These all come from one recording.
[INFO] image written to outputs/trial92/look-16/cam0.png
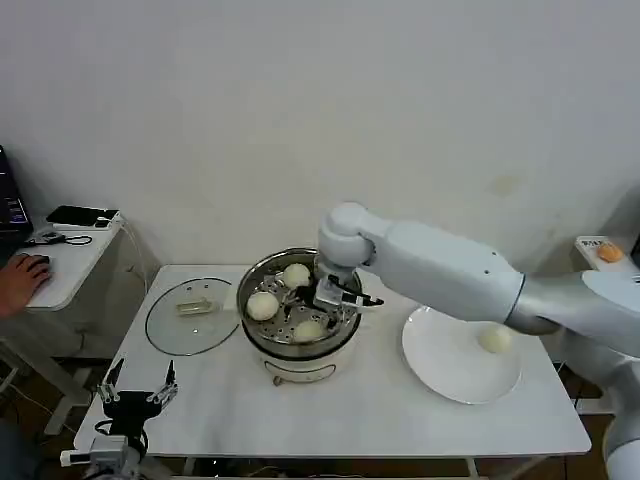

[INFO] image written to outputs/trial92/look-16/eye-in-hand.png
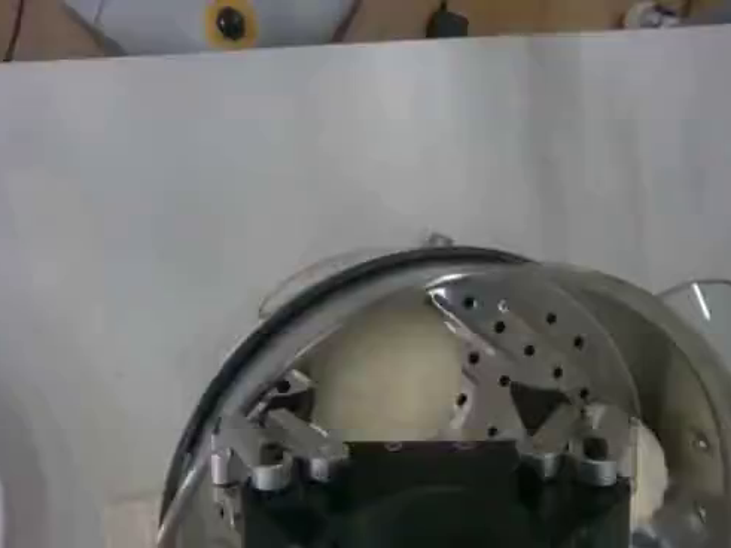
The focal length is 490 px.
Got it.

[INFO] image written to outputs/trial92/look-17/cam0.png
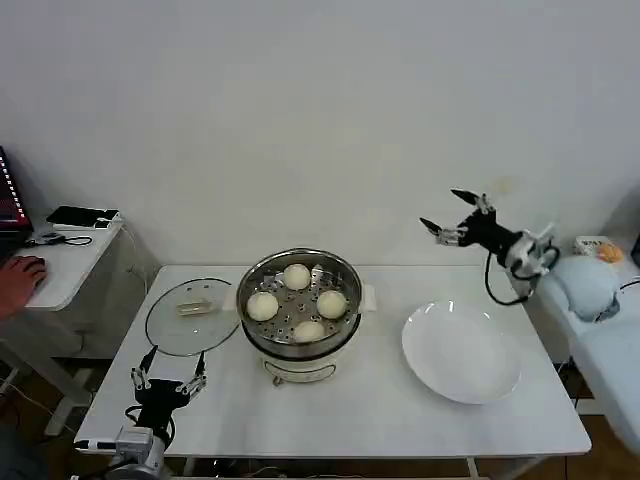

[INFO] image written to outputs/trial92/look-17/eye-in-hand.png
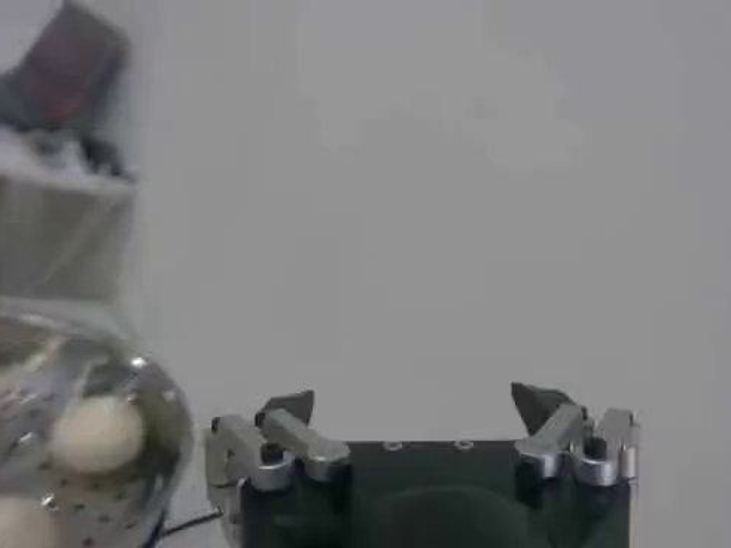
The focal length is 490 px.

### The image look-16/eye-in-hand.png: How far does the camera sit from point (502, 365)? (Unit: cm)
27.1

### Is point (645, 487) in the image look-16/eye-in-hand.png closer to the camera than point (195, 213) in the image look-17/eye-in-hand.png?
Yes

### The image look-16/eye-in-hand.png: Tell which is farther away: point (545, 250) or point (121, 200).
point (545, 250)

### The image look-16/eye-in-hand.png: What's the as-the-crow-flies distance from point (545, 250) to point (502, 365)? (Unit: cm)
20.1

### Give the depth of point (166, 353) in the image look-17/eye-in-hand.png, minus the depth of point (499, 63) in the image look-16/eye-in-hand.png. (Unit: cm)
38.7

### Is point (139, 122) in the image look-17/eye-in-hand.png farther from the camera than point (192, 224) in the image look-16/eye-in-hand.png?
Yes

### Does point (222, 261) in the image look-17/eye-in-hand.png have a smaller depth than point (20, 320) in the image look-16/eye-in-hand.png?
No

